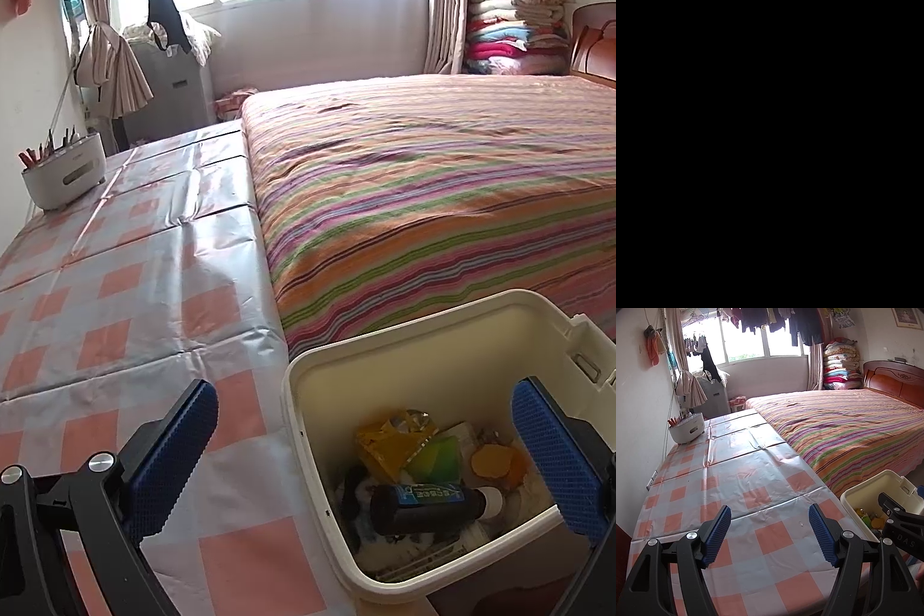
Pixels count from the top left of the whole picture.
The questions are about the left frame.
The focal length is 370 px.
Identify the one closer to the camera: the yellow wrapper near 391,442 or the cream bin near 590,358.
The cream bin.

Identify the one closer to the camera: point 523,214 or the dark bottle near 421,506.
The dark bottle near 421,506.

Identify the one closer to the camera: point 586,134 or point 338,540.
Point 338,540.

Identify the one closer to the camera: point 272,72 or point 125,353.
Point 125,353.

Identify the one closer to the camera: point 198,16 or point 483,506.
Point 483,506.

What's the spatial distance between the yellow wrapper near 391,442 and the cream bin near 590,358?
169 mm.

